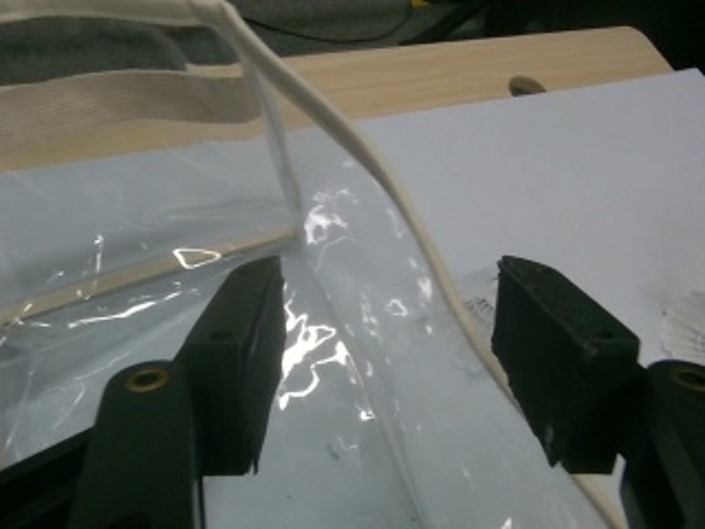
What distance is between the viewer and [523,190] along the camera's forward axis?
434 mm

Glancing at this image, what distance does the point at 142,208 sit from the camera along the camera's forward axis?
331 mm

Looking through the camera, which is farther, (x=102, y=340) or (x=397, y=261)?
(x=397, y=261)

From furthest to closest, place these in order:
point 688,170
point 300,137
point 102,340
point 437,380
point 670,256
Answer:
point 688,170, point 670,256, point 300,137, point 437,380, point 102,340

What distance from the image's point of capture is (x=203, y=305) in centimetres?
31.4

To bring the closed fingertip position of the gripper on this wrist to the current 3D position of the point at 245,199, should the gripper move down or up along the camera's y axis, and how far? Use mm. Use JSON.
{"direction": "up", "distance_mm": 55}

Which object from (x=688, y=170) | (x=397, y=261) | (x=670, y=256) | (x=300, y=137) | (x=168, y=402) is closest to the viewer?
(x=168, y=402)

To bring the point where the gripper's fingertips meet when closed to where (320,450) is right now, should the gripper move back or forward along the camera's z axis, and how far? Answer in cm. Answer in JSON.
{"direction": "forward", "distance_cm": 18.1}

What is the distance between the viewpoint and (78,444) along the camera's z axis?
63 mm

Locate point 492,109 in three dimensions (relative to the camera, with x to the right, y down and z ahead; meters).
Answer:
(0.137, -0.153, 0.470)

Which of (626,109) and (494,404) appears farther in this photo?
(626,109)

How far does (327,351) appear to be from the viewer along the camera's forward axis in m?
0.321

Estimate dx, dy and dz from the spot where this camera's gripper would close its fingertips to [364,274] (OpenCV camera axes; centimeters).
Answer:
(0.1, 0.1, 24.3)

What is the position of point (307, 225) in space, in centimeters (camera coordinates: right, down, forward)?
(-3.4, -2.9, 36.1)

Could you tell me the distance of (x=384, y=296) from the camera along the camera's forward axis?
35.2 cm

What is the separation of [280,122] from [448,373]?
0.240 metres

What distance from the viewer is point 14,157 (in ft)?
1.049

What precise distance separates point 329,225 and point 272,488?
18.5 centimetres

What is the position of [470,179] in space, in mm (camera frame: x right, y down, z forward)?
(104, -75, 423)

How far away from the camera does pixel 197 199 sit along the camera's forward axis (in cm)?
34.5

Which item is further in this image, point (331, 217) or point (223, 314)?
point (331, 217)

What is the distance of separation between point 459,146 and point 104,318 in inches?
12.68

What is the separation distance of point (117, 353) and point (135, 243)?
7.5 centimetres

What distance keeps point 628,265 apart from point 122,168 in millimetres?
428

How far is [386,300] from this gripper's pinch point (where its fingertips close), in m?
0.240

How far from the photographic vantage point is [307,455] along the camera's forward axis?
290 mm
